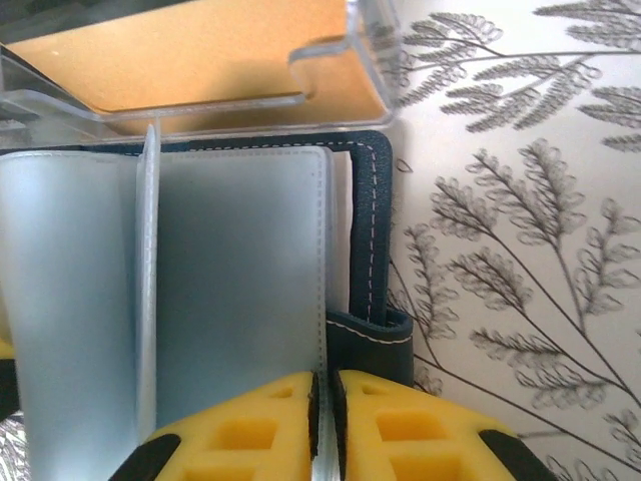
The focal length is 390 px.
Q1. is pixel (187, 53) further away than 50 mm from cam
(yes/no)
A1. Yes

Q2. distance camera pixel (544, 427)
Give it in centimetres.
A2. 8 cm from the camera.

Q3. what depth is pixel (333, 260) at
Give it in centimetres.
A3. I'd estimate 9 cm.

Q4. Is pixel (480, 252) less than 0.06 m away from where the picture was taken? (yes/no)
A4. No

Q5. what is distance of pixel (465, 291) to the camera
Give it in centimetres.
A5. 9 cm or so.

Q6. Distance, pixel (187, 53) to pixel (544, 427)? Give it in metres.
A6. Around 0.11 m, point to point.

